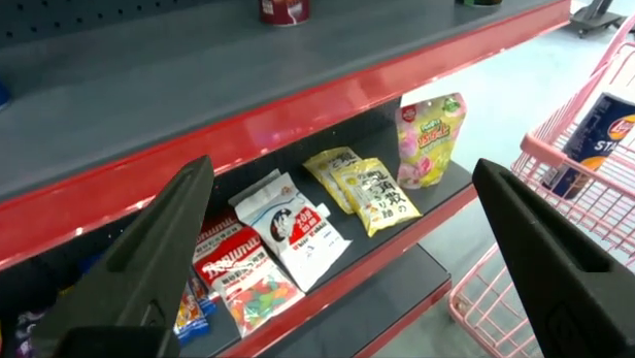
depth at point column 550, row 258: 3.3 in
distance camera to point column 630, row 93: 20.2 in
front-most of point column 28, row 281, point column 357, row 35: Point column 357, row 35
point column 194, row 337 or point column 517, row 133 in front: Point column 194, row 337
depth to point column 422, row 49: 14.6 in
direct distance point column 550, row 258–point column 357, row 35: 14.3 in
direct distance point column 422, row 49–point column 630, row 93: 15.4 in
